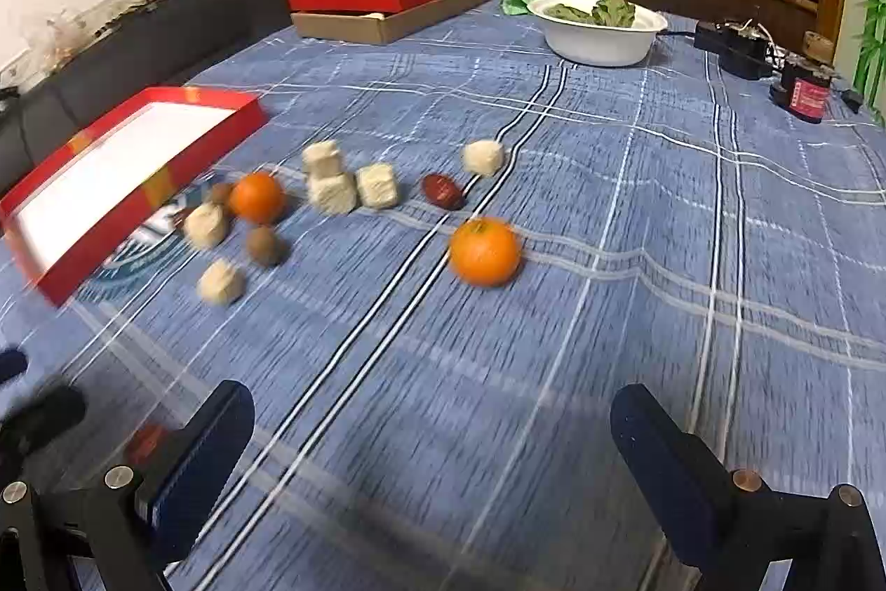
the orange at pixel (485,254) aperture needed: 3 centimeters
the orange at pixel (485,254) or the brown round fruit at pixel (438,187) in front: The orange
